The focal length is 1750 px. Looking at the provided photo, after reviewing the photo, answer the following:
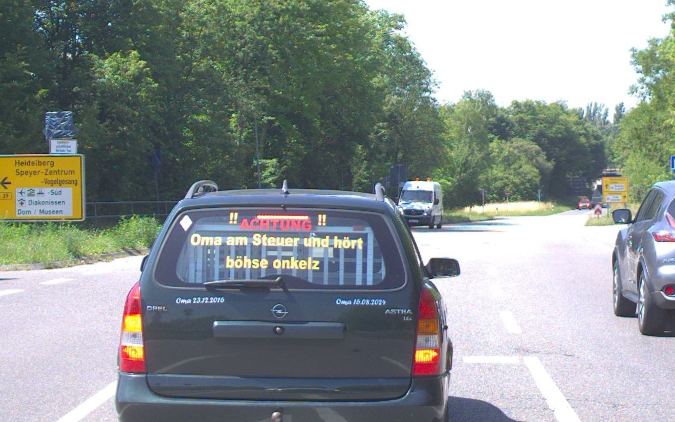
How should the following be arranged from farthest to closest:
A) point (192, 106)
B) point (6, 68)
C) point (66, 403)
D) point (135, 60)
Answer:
point (192, 106)
point (135, 60)
point (6, 68)
point (66, 403)

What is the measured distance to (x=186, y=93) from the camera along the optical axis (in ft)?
237

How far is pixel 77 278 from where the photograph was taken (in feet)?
88.8

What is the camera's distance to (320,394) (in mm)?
8026

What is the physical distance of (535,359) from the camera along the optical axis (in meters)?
15.2

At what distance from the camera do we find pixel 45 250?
3263 cm

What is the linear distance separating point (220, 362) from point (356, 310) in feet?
2.20

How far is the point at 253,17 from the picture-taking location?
79.2 m

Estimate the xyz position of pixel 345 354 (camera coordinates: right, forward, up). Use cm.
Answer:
(4, 789, -64)

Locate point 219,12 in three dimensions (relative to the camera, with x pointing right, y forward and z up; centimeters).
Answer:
(-522, 7789, 876)

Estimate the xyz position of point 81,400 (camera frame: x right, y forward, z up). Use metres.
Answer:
(-1.74, 12.00, -1.28)

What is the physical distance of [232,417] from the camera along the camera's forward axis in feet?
26.3

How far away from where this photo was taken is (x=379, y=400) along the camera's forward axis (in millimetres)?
8038

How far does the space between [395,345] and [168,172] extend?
2443 inches

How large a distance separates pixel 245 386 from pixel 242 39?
230ft

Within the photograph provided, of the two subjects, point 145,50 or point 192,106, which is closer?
point 145,50

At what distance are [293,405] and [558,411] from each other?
161 inches

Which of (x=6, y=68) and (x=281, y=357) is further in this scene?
(x=6, y=68)

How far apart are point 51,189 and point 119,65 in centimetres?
3019

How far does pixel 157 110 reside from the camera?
66.6m

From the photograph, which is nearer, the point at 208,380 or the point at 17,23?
the point at 208,380

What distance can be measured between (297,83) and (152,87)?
490 inches

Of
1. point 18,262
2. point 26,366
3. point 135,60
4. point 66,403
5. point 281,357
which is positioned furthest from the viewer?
point 135,60
